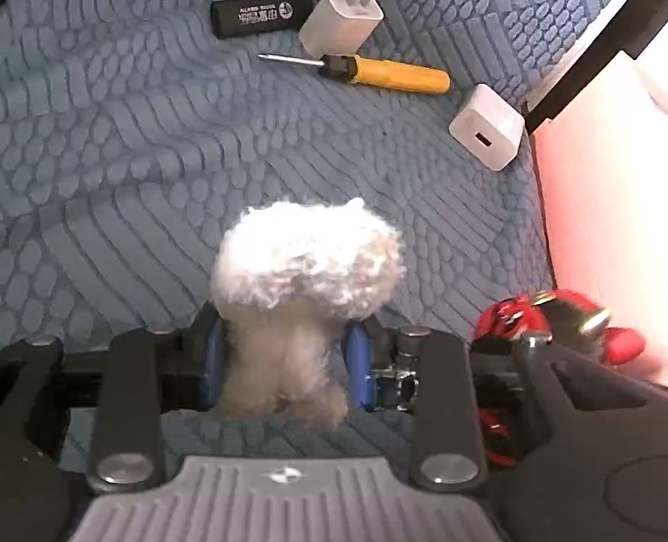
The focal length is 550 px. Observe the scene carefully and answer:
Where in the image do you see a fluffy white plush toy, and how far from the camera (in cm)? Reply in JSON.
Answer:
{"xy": [306, 264], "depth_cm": 11.4}

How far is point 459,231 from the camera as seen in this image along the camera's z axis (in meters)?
0.34

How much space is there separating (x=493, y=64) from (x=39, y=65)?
32.6 centimetres

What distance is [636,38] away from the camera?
0.37 meters

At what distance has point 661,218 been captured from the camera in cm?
29.9

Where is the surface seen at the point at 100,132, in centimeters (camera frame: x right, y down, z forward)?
(-10.8, -6.2, 23.1)

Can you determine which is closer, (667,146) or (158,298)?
(158,298)

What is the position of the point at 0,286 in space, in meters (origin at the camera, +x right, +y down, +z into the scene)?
(-0.124, 0.010, 0.179)

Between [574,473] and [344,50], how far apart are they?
1.116 ft

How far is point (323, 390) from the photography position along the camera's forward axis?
5.09 inches

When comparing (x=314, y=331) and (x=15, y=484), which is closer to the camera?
(x=15, y=484)

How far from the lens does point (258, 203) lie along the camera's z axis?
0.869 ft

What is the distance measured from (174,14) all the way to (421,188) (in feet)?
0.61

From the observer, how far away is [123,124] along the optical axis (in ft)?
0.79

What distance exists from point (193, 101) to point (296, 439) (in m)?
0.18

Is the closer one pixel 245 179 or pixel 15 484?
pixel 15 484

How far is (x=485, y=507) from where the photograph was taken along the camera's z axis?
6.1 cm

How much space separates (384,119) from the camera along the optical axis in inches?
14.08
